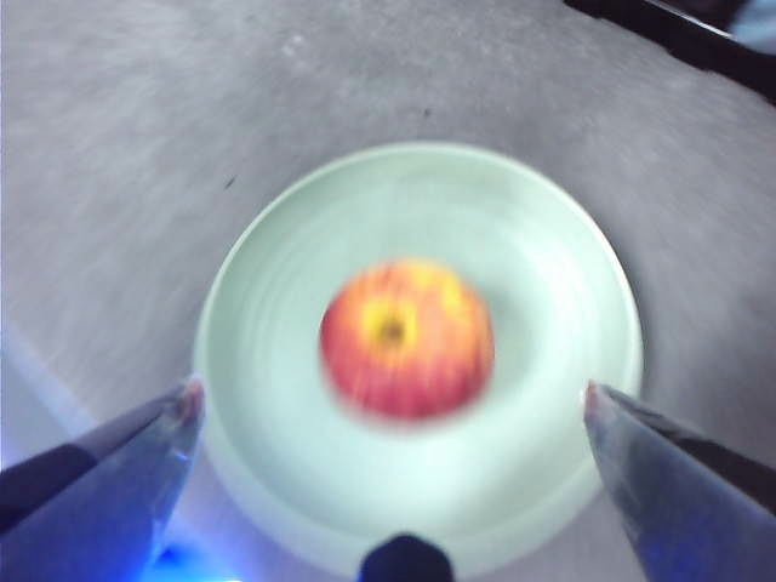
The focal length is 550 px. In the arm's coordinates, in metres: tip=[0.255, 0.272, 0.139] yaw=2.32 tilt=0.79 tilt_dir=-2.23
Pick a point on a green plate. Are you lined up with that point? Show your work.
Green plate: at (486, 479)
Going straight down, the gripper lands at: (437, 455)
Error right in the picture ≈ 0.022 m
Error up in the picture ≈ -0.011 m
Picture right, in the arm's axes = (cos(yaw), sin(yaw)) = (cos(2.32), sin(2.32)) = (-0.681, 0.732)
Picture up, in the arm's axes = (-sin(yaw), cos(yaw)) = (-0.732, -0.681)
Move = error right · picture right + error up · picture up = 0.022 · (-0.681, 0.732) + (-0.011) · (-0.732, -0.681) = (-0.007, 0.024) m
New position = tip + move = (0.255, 0.272) + (-0.007, 0.024) = (0.248, 0.296) m
Length of the move = √((-0.007)² + 0.024²) = 0.025 m
Lined up (within 0.02 m)? 0.025 ≥ 0.02, so no
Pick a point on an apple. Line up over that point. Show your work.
Apple: at (405, 330)
Going straight down, the gripper lands at: (437, 455)
Error right in the picture ≈ -0.006 m
Error up in the picture ≈ 0.036 m
Picture right, in the arm's axes = (cos(yaw), sin(yaw)) = (cos(2.32), sin(2.32)) = (-0.681, 0.732)
Picture up, in the arm's axes = (-sin(yaw), cos(yaw)) = (-0.732, -0.681)
Move = error right · picture right + error up · picture up = -0.006 · (-0.681, 0.732) + 0.036 · (-0.732, -0.681) = (-0.022, -0.029) m
New position = tip + move = (0.255, 0.272) + (-0.022, -0.029) = (0.233, 0.243) m
Length of the move = √((-0.022)² + (-0.029)²) = 0.036 m
Lined up before the move (within 0.02 m)? 0.036 ≥ 0.02, so no
